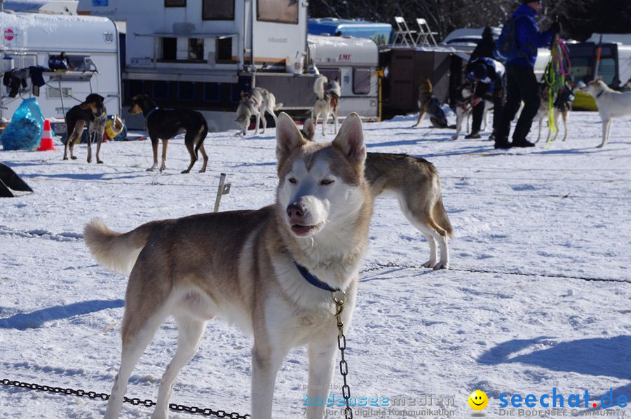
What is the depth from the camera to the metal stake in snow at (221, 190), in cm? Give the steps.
Edge pixels: (225, 173), (217, 212)
Real size parallel to the image plane ≈ 27.7 cm
Apparent size = √((225 - 217)² + (212 - 173)²) = 40 px
Focal length ≈ 800 px
Distance = focal length · real size / apparent size = 800 · 27.7 / 40 = 554.0 cm
